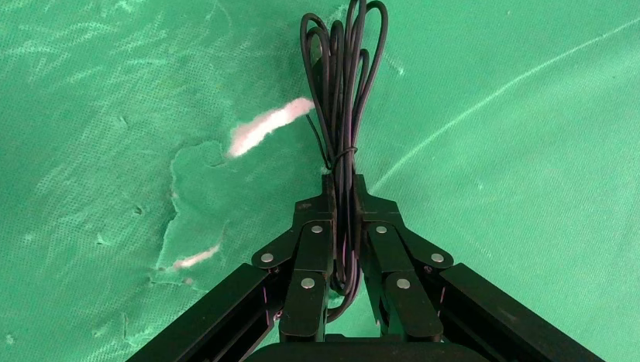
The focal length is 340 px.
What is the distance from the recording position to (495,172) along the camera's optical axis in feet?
0.59

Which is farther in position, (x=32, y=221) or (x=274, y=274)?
(x=32, y=221)

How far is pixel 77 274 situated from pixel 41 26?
0.353ft

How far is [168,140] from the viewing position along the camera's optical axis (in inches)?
6.02

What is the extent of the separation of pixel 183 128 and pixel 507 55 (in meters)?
0.17

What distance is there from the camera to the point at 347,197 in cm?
14.3

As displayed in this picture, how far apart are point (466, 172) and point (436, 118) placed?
0.107 ft

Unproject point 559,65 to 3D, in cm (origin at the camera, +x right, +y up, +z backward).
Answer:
(13.0, 6.3, -18.1)

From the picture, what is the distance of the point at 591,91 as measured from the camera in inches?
7.29

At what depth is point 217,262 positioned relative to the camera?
0.521ft

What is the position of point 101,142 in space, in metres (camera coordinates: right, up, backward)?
(-0.096, 0.017, -0.149)

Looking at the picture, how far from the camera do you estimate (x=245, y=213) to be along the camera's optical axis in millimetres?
160

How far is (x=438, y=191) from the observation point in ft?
0.57

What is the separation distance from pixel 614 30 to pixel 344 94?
0.539ft

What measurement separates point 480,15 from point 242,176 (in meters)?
0.14

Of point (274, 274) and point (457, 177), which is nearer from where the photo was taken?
point (274, 274)

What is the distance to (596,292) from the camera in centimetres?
19.6

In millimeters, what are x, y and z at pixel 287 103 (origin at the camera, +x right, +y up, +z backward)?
(-15, 36, -159)

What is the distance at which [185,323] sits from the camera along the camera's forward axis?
76 millimetres

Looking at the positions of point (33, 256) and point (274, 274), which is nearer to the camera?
point (274, 274)
